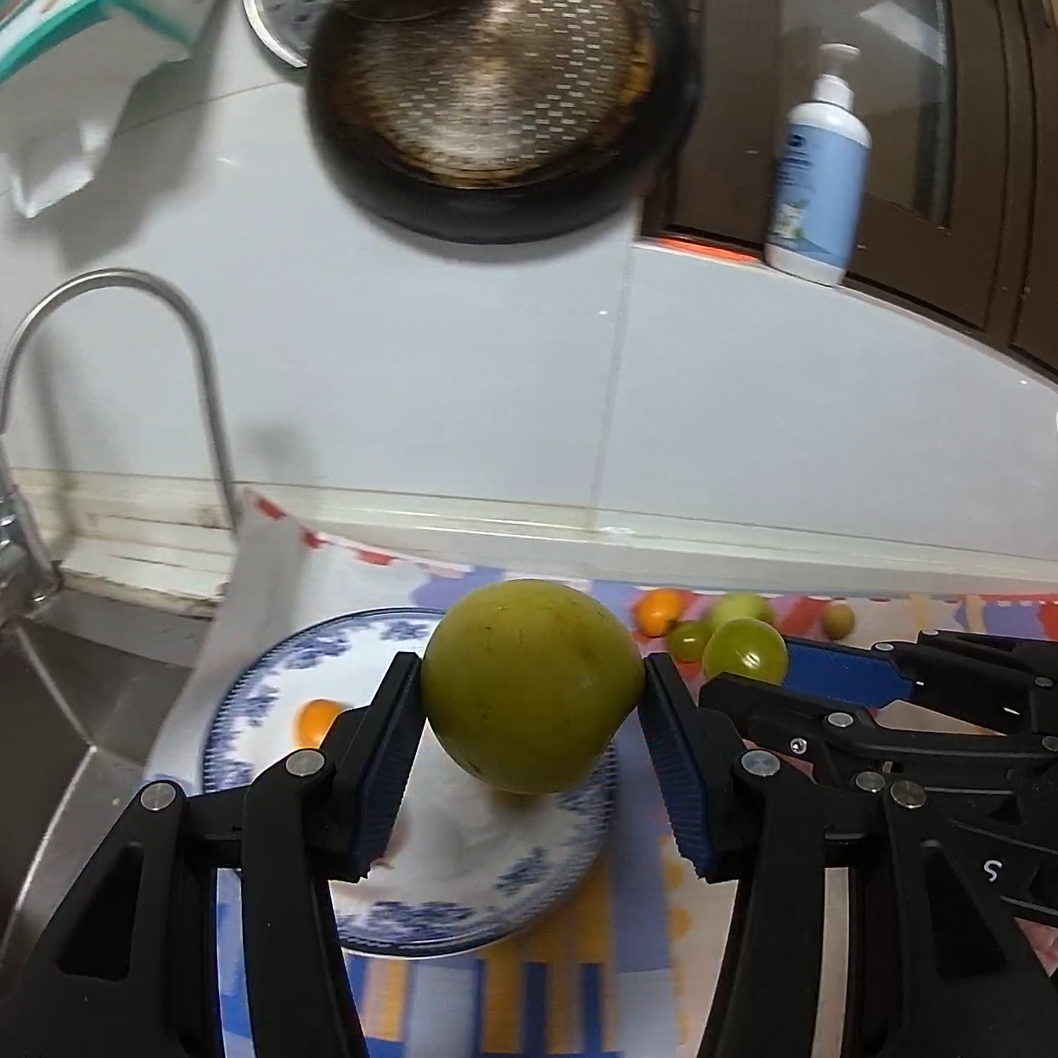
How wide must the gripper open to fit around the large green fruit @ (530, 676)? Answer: 4.4 centimetres
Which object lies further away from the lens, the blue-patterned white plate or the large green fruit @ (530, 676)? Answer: The blue-patterned white plate
